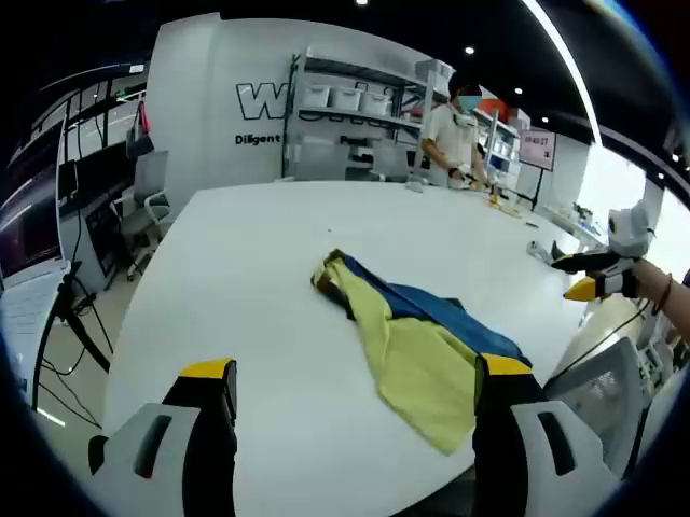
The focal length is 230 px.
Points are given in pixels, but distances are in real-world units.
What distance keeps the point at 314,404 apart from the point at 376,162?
2.442m

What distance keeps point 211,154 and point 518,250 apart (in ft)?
9.152

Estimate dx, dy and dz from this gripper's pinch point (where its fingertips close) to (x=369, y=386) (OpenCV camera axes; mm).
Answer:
(26, 107, 126)

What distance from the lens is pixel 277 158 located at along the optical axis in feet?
8.003

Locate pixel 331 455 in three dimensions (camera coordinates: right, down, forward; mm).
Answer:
(-19, 202, 169)

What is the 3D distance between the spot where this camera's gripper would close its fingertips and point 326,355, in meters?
0.181

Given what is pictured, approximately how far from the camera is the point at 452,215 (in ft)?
2.945

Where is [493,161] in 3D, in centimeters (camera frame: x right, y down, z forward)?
(282.4, -192.6, 358.6)

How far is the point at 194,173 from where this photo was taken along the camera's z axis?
78.79 inches

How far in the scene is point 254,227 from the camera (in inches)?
23.23

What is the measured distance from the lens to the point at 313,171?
1.962m

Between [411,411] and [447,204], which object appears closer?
[411,411]

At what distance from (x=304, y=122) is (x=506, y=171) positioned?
405.3 centimetres

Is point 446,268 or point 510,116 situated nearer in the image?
point 446,268

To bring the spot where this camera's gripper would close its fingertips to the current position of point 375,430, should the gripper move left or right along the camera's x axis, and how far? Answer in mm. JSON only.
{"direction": "right", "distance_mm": 30}

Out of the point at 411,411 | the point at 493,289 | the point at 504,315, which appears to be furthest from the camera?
the point at 493,289

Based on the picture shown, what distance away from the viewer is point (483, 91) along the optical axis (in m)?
3.002

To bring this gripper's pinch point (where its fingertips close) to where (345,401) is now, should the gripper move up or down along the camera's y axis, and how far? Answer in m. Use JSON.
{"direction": "down", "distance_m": 0.116}

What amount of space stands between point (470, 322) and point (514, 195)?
2.026 m

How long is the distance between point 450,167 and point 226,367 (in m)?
1.661

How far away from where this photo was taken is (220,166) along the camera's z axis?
214.5cm

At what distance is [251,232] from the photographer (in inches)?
22.22

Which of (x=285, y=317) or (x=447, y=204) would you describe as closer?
(x=285, y=317)

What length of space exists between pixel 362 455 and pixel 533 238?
1.149 m

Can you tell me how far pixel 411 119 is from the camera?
250.3 cm

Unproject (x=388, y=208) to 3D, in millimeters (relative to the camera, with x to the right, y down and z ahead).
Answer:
(146, -191, 853)

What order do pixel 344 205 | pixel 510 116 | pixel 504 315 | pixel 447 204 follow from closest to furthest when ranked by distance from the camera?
pixel 504 315, pixel 344 205, pixel 447 204, pixel 510 116
